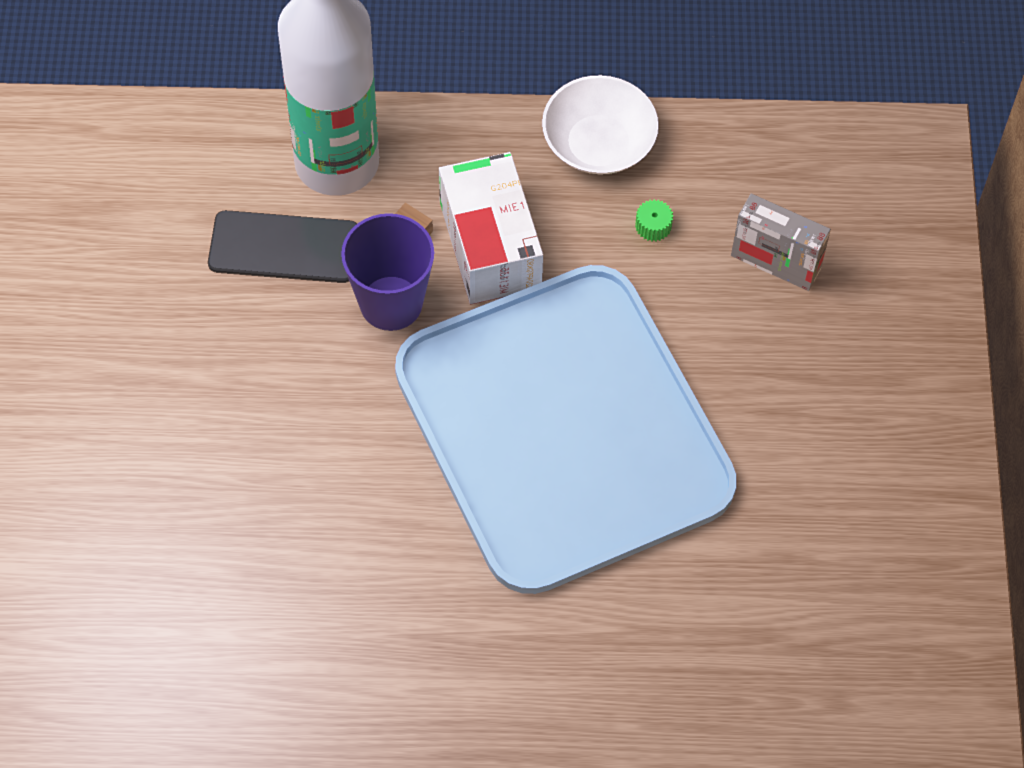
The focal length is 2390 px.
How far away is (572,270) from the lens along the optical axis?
2402 millimetres

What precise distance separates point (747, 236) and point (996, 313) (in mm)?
373

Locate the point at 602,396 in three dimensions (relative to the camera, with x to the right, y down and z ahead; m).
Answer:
(0.089, 0.012, 2.349)

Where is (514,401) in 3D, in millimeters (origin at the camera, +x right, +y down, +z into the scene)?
(2, 17, 2345)

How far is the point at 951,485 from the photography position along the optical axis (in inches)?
91.05

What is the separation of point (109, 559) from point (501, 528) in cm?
37.3

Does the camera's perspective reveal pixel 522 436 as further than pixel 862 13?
No

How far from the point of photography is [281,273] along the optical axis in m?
2.402

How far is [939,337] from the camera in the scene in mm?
2388

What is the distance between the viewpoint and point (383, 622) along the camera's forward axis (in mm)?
2239

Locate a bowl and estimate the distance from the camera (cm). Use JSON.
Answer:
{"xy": [600, 124], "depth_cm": 249.5}

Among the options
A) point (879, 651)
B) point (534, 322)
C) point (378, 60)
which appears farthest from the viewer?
point (378, 60)

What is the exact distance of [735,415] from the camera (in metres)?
2.345

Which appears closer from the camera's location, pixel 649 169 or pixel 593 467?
pixel 593 467

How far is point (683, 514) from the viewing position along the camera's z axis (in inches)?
90.21

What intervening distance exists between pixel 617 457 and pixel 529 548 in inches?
5.08

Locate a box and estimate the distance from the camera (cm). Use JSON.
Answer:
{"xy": [780, 242], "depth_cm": 236.0}

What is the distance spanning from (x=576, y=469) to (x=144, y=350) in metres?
0.446

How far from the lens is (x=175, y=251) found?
7.945ft
